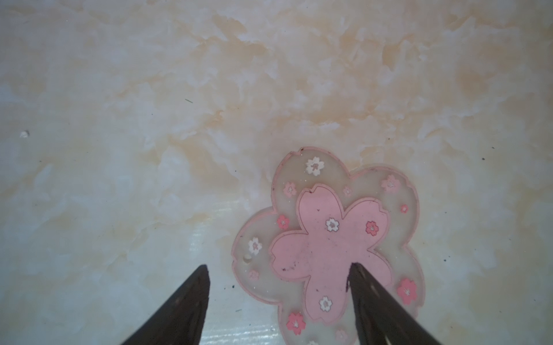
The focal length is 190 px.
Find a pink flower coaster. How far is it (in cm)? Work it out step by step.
Pixel: (340, 218)
Edge pixels: (231, 252), (408, 240)
Size in pixels = √((408 − 231)² + (252 − 240)²) = 177 px
True size ≈ 14.2 cm
Depth = focal length × true size / size in pixels = 190 × 14.2 / 177 = 15.2 cm
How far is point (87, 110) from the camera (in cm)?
15.1
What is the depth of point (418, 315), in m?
0.155
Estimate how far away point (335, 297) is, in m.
0.153
